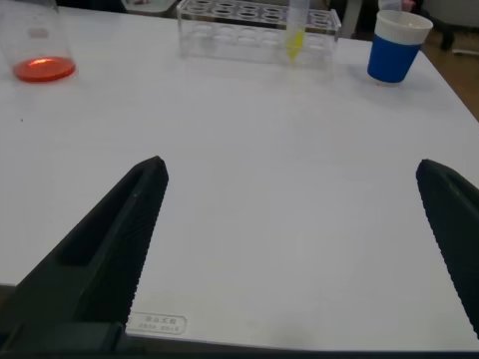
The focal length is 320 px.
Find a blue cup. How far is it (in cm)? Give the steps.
Position in the image: (402, 29)
Opposite edges: (373, 43), (417, 51)
Apparent size = √((417 - 373)² + (51 - 43)²) = 45 px
Physical size ≈ 6.3 cm
Distance from the camera = focal length × physical size / apparent size = 320 × 6.3 / 45 = 44.8 cm
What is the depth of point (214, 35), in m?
0.558
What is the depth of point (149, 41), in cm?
54.1
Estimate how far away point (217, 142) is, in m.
0.360
